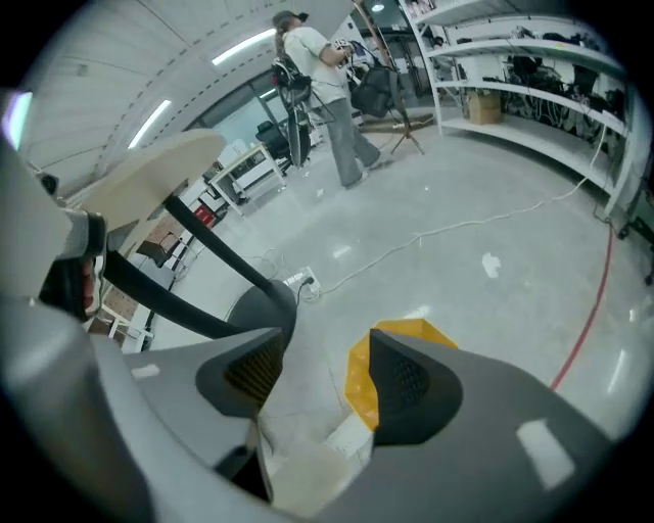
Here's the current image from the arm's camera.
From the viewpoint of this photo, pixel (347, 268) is 30in away.
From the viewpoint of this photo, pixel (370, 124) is 109in away.
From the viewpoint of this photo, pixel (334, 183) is 60in away.
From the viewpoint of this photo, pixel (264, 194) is 103in away.
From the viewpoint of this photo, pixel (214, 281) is 53in away.
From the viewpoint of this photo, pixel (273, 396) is 20in away.
